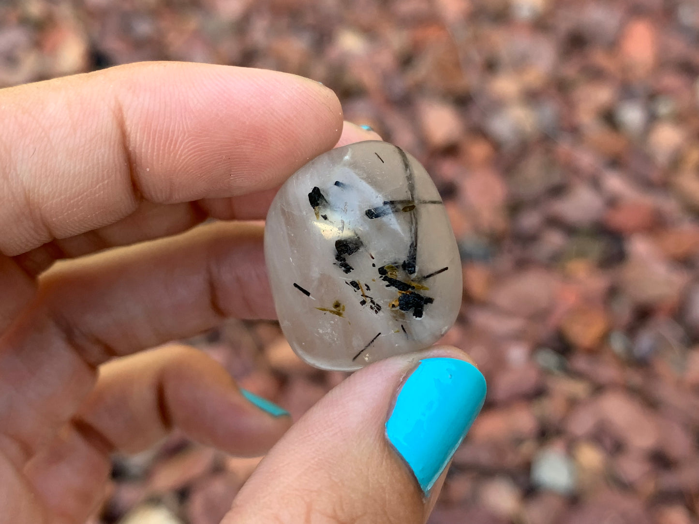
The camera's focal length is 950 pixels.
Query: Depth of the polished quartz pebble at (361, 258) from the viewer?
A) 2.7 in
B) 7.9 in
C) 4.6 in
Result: C) 4.6 in
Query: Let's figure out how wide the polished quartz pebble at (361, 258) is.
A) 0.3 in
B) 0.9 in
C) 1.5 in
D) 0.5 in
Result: B) 0.9 in
